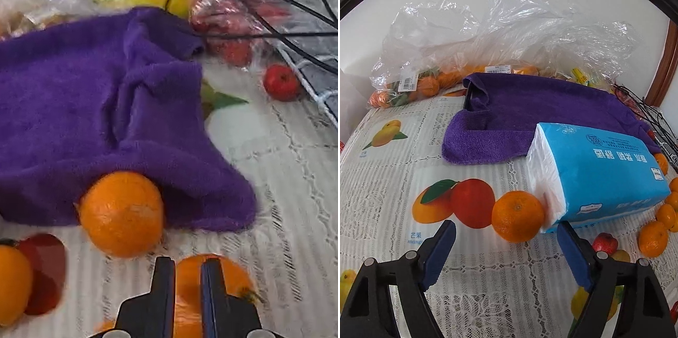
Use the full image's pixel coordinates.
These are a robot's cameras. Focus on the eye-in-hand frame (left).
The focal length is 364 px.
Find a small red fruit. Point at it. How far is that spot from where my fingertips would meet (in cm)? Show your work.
Where the fingertips would meet: pixel (188, 277), depth ≈ 12.9 cm
Small red fruit: pixel (281, 83), depth ≈ 25.0 cm
Ahead = object depth - fingertip depth = 25.0 - 12.9 = 12.1 cm
Right of the fingertips ≈ 6.9 cm
Down from the fingertips ≈ -10.4 cm
Straight-line distance = sqrt(ahead^2 + right^2 + down^2) = sqrt(12.1^2 + 6.9^2 + (-10.4)^2) = 17.4 cm
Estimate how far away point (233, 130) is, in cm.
24.0
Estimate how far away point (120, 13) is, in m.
0.312
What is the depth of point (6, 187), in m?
0.192
